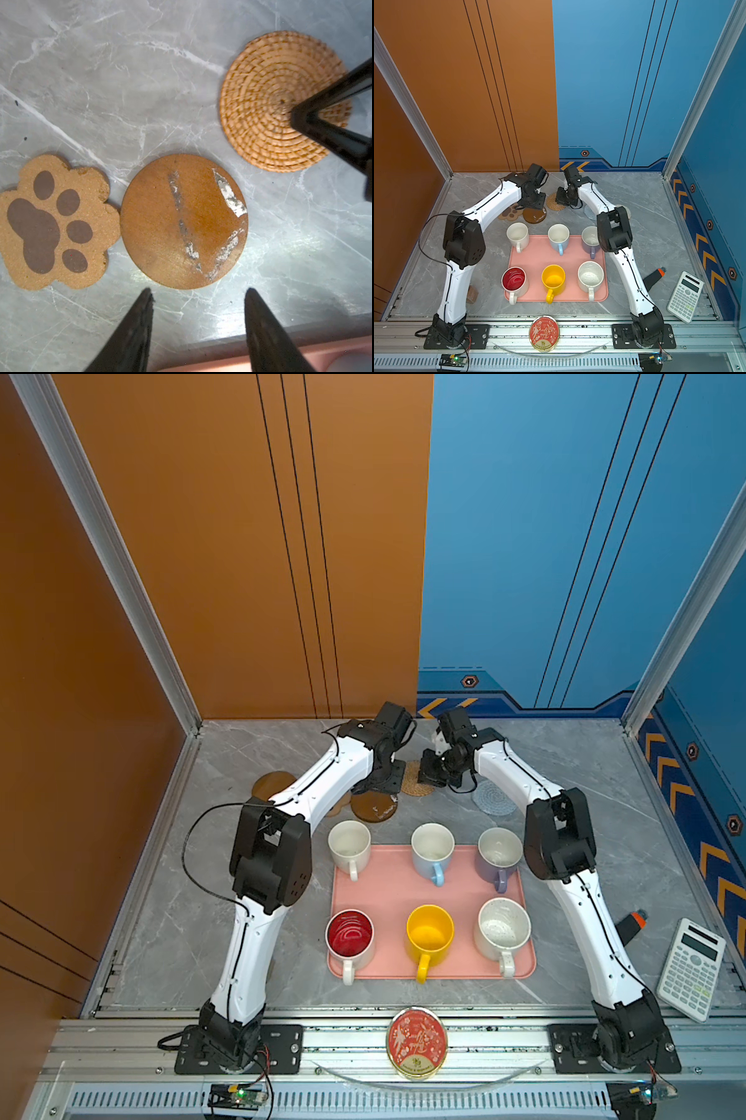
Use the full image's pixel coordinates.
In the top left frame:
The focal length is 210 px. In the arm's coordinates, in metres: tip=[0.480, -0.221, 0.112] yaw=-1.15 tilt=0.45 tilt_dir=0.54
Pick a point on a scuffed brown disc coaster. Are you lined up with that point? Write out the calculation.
Scuffed brown disc coaster: at (182, 222)
Spot straight below the gripper: (202, 245)
Error right in the image: about -0.017 m
Error up in the image: about 0.019 m
Image right, in the arm's axes = (cos(yaw), sin(yaw)) = (cos(-1.15), sin(-1.15)) = (0.408, -0.913)
Image up, in the arm's axes = (-sin(yaw), cos(yaw)) = (0.913, 0.408)
Move = error right * image right + error up * image up = -0.017 * (0.408, -0.913) + 0.019 * (0.913, 0.408) = (0.010, 0.023) m
Target = tip + move = (0.480, -0.221) + (0.010, 0.023) = (0.490, -0.198) m
Length of the move = sqrt(0.010^2 + 0.023^2) = 0.025 m
Lined up (within 0.02 m)? 0.025 >= 0.02, so no
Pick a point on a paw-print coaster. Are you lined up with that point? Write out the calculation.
Paw-print coaster: at (51, 222)
Spot straight below the gripper: (202, 245)
Error right in the image: about -0.137 m
Error up in the image: about 0.016 m
Image right, in the arm's axes = (cos(yaw), sin(yaw)) = (cos(-1.15), sin(-1.15)) = (0.408, -0.913)
Image up, in the arm's axes = (-sin(yaw), cos(yaw)) = (0.913, 0.408)
Move = error right * image right + error up * image up = -0.137 * (0.408, -0.913) + 0.016 * (0.913, 0.408) = (-0.041, 0.132) m
Target = tip + move = (0.480, -0.221) + (-0.041, 0.132) = (0.439, -0.089) m
Length of the move = sqrt((-0.041)^2 + 0.132^2) = 0.138 m
Lined up (within 0.02 m)? 0.138 >= 0.02, so no
